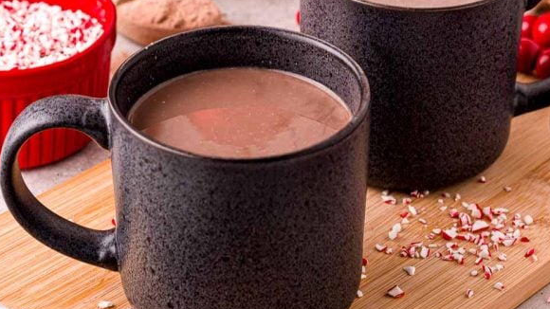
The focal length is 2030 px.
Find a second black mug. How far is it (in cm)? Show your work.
Position in the image: (217, 207)
Edge pixels: (16, 120), (358, 261)
Size in the image = sqrt((358 - 16)^2 + (261 - 120)^2) = 370 px
Real size ≈ 12.4 cm
Distance from the camera = focal length * real size / size in the image = 2030 * 12.4 / 370 = 68.0 cm
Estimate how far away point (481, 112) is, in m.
0.758
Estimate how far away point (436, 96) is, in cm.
74.5
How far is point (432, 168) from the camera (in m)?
0.766
